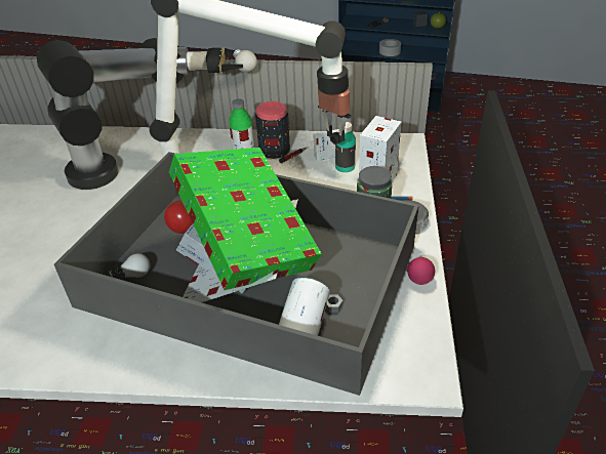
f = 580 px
**Question:** From the camera, how far is the jar @ [273, 129]?
**Answer:** 1.49 metres

**Question:** The box @ [380, 145] is how far from the camera?
**Answer:** 1.33 metres

**Question:** I need to know: is the bulb @ [245, 59] over 0.7 metres from the camera?
**Answer:** Yep

**Question:** How far back from the lens is the ball @ [420, 271]?
**Answer:** 1.16 metres

**Question:** Of pixel [105, 111] and pixel [297, 24], which one is farther from the camera?
**Answer:** Pixel [105, 111]

